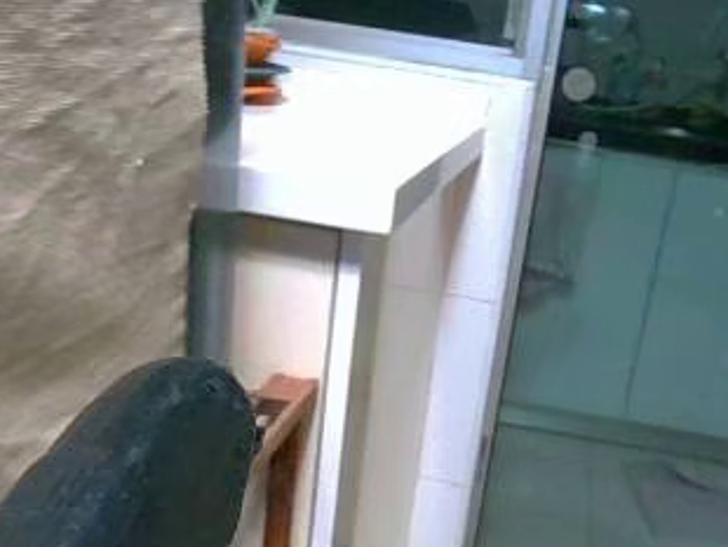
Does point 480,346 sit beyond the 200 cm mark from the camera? No.
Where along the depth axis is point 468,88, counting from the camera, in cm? Relative to the camera, point 468,88 sits at a depth of 105 cm.
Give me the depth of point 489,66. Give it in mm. The camera is separated from point 489,66 by 1045 mm.
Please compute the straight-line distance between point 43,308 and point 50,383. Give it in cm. The distance of point 43,308 from point 50,383 is about 3 cm.
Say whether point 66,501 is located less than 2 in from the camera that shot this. No.
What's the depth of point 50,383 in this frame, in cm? The depth of point 50,383 is 36 cm.
